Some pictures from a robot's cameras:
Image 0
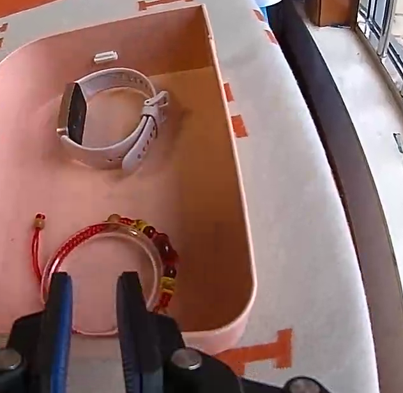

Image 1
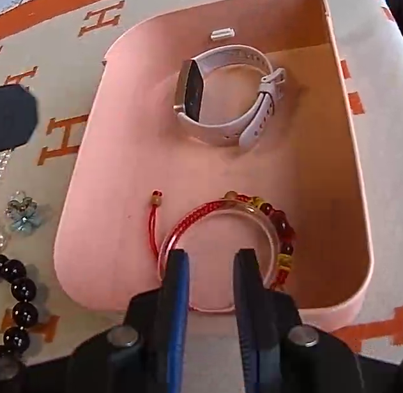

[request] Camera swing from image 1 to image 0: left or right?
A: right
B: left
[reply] A
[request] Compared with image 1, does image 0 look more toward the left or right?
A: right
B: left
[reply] A
